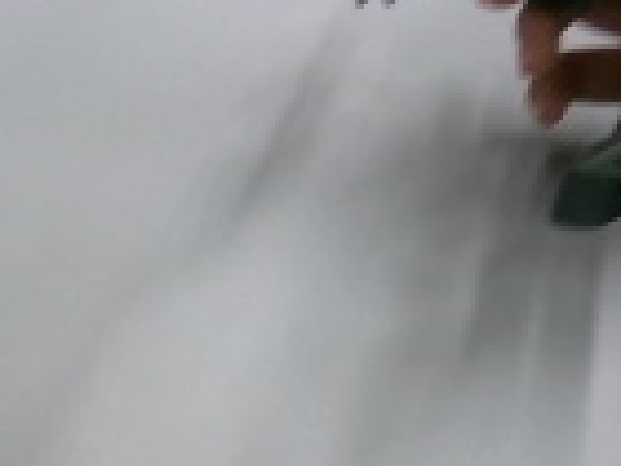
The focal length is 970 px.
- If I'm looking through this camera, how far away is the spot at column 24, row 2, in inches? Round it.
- Seen from the camera, the spot at column 24, row 2 lies at a depth of 15 in.
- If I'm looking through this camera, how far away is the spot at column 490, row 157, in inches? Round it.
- Seen from the camera, the spot at column 490, row 157 lies at a depth of 14 in.
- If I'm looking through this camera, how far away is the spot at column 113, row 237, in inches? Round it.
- Seen from the camera, the spot at column 113, row 237 lies at a depth of 12 in.
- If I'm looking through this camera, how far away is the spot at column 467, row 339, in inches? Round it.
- Seen from the camera, the spot at column 467, row 339 lies at a depth of 12 in.
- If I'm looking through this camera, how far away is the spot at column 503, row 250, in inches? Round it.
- Seen from the camera, the spot at column 503, row 250 lies at a depth of 13 in.
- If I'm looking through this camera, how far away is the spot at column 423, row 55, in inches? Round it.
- Seen from the camera, the spot at column 423, row 55 lies at a depth of 16 in.
